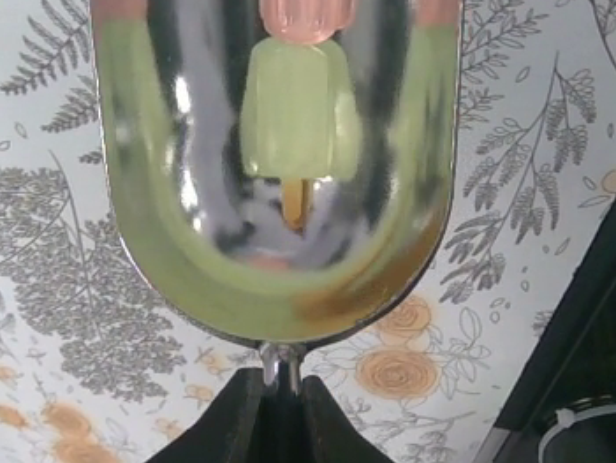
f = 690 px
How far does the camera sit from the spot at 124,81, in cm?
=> That's 11.0 centimeters.
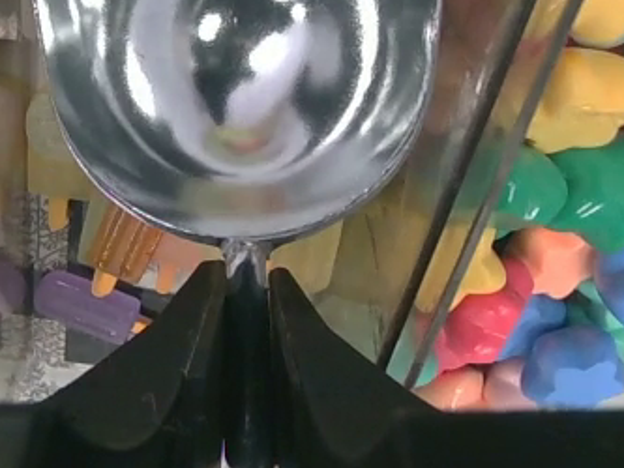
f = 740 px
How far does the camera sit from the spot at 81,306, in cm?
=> That's 19.7 centimeters.
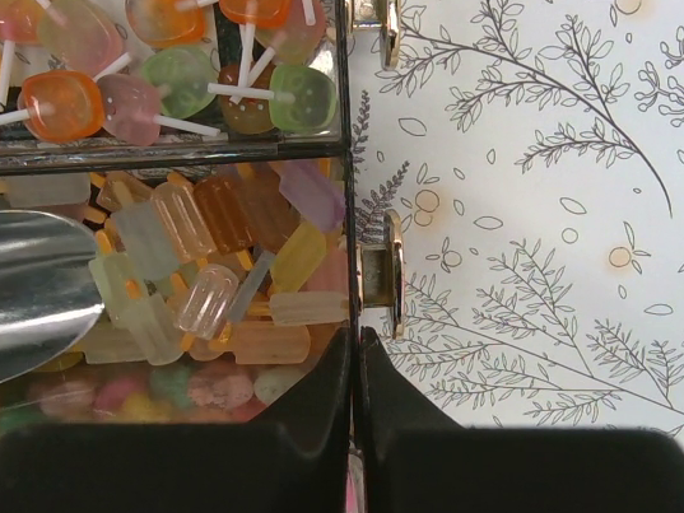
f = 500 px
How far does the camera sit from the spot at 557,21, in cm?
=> That's 16.7 centimeters.
